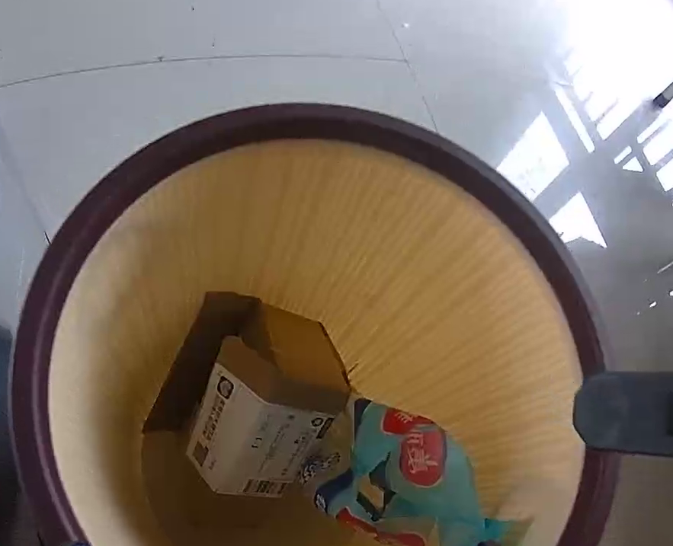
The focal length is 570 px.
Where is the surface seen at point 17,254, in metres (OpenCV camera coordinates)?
(-0.274, -0.029, 0.444)

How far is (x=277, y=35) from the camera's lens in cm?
100.9

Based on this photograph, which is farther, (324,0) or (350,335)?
(324,0)

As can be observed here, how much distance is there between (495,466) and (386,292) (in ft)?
0.391

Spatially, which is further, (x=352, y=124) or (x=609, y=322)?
(x=609, y=322)

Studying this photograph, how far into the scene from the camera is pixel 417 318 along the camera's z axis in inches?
12.92

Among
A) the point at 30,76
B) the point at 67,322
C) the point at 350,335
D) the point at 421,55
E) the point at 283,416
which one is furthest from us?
the point at 421,55

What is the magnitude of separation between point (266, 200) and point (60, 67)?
80.0 cm

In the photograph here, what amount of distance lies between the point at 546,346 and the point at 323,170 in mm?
134

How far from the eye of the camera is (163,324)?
304mm

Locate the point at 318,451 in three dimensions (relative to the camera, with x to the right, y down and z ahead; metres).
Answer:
(-0.010, 0.106, 0.327)

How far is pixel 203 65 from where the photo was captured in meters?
0.929

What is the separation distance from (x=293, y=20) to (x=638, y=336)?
0.868 metres

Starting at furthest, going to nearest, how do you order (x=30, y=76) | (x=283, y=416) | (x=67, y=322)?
1. (x=30, y=76)
2. (x=283, y=416)
3. (x=67, y=322)

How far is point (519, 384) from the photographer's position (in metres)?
0.272

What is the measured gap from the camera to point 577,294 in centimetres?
24.6

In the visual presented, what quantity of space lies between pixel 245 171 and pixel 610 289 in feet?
2.960

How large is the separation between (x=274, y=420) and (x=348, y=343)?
0.285 ft

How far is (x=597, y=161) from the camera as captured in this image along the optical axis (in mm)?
1120

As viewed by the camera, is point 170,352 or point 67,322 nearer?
point 67,322

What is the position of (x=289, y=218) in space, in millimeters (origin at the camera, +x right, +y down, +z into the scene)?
(-24, -29, 294)

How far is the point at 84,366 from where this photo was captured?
0.213 metres

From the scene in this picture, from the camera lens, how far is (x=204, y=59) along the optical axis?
93.7 cm
